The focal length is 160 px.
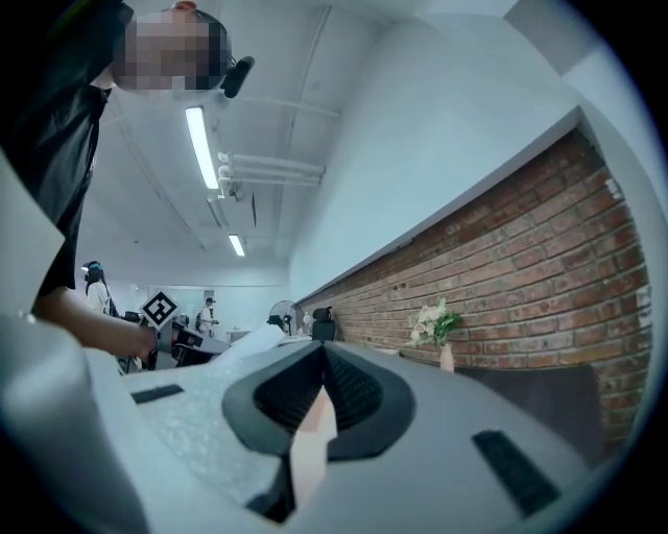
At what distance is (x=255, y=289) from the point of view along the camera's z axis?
4686mm

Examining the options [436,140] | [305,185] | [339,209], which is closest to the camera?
[436,140]

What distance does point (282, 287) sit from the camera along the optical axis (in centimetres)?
495.6

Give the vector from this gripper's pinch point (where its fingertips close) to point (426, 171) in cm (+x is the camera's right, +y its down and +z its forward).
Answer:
(44.2, -48.7, 47.5)

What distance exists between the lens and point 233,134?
1507 mm

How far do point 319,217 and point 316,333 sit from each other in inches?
58.20

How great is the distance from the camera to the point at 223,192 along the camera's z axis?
188.3 cm

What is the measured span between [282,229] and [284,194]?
122.4cm

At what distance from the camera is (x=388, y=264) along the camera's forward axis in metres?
1.045

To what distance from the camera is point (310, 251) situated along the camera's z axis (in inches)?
97.12

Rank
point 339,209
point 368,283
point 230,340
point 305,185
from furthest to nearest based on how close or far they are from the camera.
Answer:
point 230,340 → point 305,185 → point 339,209 → point 368,283

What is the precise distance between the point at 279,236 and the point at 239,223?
4.322 ft

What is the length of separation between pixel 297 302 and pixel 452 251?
3.585 m

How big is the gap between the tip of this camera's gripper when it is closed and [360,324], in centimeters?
137.0

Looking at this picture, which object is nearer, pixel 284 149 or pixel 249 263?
pixel 284 149

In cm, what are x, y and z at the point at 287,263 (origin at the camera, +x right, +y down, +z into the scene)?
(-141.7, -15.8, 523.4)

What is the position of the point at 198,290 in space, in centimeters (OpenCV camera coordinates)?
(-423.5, 72.8, 425.5)

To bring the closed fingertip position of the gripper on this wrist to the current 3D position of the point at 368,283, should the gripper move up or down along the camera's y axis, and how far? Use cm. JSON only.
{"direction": "down", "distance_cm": 7.1}

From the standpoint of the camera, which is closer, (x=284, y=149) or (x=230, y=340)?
(x=284, y=149)

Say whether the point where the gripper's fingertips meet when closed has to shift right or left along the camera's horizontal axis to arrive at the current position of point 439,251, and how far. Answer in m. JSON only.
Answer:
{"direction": "right", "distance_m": 0.553}

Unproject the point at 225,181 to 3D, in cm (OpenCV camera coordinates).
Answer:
(-136.3, -113.6, 171.5)

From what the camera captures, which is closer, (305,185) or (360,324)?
(360,324)

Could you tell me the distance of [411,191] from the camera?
2.206 feet

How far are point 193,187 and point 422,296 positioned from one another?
381.6 centimetres

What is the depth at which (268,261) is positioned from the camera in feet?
16.626

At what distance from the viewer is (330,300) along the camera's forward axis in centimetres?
206.0

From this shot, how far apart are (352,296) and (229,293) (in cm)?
444.0
